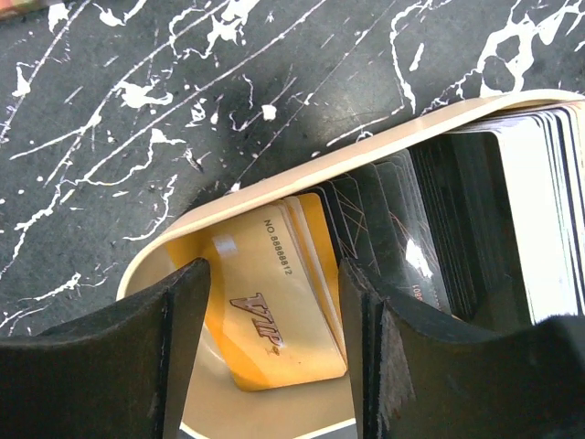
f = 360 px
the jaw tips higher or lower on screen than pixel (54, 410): higher
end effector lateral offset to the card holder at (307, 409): 1.4cm right
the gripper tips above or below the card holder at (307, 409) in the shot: above
